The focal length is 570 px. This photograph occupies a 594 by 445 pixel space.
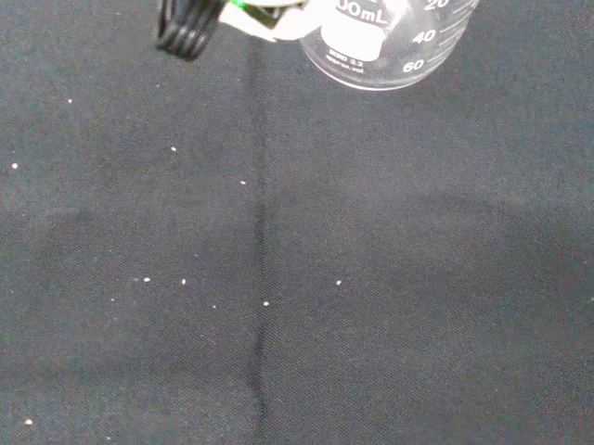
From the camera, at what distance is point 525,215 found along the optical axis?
220 mm

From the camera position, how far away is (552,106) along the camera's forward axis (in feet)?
0.79

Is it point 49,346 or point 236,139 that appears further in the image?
point 236,139

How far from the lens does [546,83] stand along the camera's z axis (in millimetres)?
246

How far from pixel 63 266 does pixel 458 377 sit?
14.3cm

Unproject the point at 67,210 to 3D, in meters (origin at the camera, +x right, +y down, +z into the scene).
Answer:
(-0.086, -0.005, 0.211)

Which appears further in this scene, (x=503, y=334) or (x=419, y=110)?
(x=419, y=110)

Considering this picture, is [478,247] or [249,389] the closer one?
[249,389]

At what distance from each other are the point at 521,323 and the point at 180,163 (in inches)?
5.49

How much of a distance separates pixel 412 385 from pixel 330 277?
4.6cm

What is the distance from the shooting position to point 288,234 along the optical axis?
0.21 meters

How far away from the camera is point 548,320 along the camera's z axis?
0.20 metres

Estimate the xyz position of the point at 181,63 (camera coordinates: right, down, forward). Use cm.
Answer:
(-5.0, -6.8, 24.1)

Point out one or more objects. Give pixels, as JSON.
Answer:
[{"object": "beaker", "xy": [391, 41]}]

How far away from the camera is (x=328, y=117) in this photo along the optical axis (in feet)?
0.77

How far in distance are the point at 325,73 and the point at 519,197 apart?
0.09m

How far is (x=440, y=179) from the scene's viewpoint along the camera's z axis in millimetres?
224

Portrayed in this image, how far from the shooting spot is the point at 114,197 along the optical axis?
0.704ft
